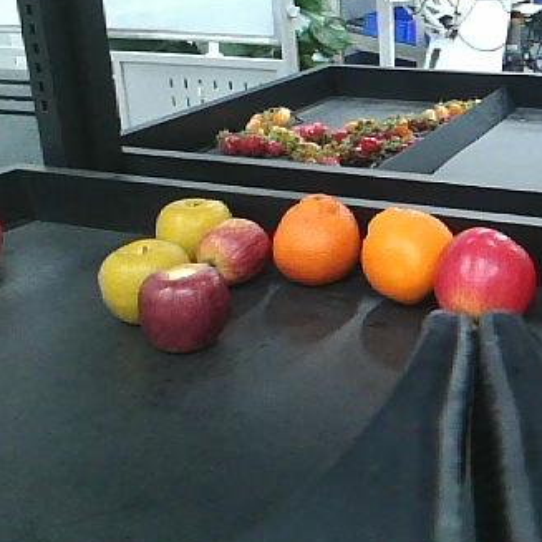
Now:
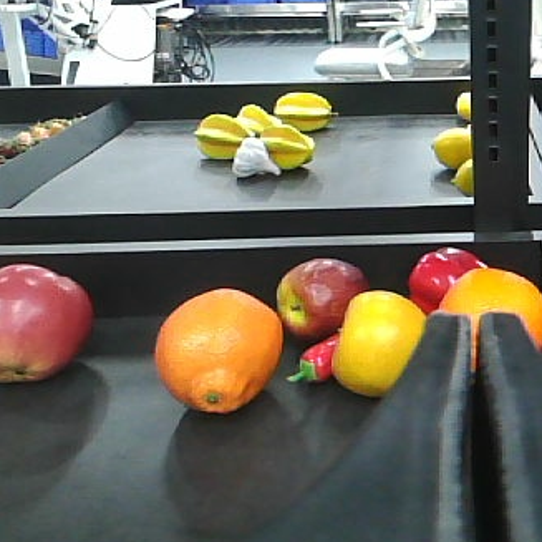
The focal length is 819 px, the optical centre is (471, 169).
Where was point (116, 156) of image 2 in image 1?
[507, 138]
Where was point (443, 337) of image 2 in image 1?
on the gripper
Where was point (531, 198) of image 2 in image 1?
out of view
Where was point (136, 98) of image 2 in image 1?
[518, 86]
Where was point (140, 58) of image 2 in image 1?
[493, 49]
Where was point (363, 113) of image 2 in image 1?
out of view
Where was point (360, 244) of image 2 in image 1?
out of view
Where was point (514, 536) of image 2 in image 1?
on the gripper
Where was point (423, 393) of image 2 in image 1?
on the gripper
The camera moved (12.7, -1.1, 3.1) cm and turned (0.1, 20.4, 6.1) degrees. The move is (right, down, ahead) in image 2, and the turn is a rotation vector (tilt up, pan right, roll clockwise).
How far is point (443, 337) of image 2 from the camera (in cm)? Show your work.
In image 1: it moves with the camera, so can't triangulate
Depth by eye ~ 10.8 cm
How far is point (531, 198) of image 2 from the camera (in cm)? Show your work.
In image 1: out of view, so can't triangulate
Depth by eye ~ 91.4 cm
